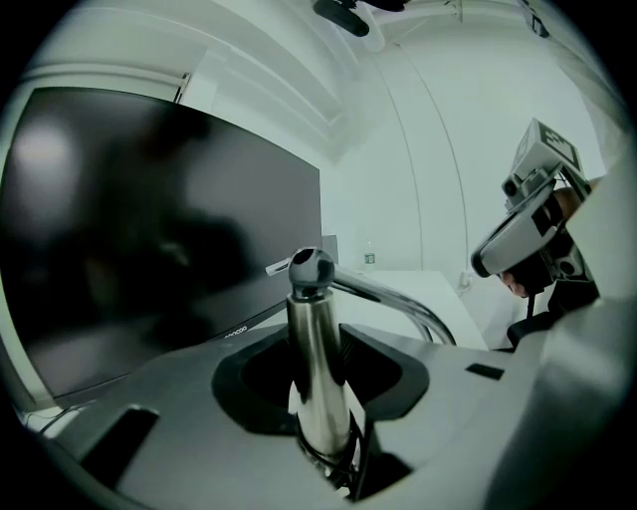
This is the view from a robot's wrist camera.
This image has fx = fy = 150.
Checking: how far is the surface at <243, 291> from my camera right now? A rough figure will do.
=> About 23 centimetres.
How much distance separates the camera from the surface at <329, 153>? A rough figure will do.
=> Somewhere near 98 centimetres.
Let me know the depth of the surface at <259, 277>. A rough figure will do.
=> I'd estimate 26 centimetres.
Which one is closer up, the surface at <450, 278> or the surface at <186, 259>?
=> the surface at <186, 259>
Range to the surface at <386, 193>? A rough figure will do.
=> Estimated at 93 centimetres.
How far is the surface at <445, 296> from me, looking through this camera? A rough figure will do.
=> About 44 centimetres.
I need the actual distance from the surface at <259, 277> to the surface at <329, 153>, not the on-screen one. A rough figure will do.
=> My estimate is 107 centimetres.
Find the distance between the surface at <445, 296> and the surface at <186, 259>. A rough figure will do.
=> About 71 centimetres, straight-line.
